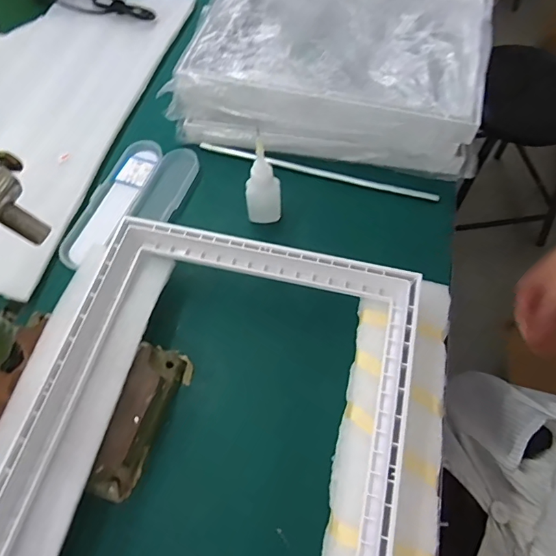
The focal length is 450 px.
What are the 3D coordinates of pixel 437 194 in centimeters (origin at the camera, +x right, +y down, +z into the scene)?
(17.6, -9.2, 49.8)

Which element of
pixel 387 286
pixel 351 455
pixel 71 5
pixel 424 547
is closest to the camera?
pixel 424 547

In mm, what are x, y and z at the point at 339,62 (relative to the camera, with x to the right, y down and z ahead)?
(71, -248, 520)

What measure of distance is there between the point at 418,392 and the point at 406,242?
194mm

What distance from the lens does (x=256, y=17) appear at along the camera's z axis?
20.33 inches

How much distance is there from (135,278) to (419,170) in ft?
1.106

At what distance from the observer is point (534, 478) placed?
1.527 ft

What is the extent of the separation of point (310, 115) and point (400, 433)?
0.331 meters

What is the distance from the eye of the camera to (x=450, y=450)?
512 mm

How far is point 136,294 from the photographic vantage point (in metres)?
0.408

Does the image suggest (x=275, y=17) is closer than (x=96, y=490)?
No

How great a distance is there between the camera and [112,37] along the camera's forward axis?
63.5cm

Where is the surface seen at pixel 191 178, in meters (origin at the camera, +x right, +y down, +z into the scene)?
(-0.098, -0.113, 0.510)

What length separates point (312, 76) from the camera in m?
0.498

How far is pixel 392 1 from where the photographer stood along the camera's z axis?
586 millimetres

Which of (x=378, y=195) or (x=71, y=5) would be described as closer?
(x=378, y=195)

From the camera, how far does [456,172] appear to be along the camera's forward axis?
512mm

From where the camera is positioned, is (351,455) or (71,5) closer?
(351,455)

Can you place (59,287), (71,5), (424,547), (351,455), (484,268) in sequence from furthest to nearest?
(484,268), (71,5), (59,287), (351,455), (424,547)

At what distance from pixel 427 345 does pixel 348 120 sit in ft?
0.811

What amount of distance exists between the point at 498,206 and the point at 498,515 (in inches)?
39.92

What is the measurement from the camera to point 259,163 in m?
0.427

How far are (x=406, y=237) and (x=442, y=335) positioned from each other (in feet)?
0.468
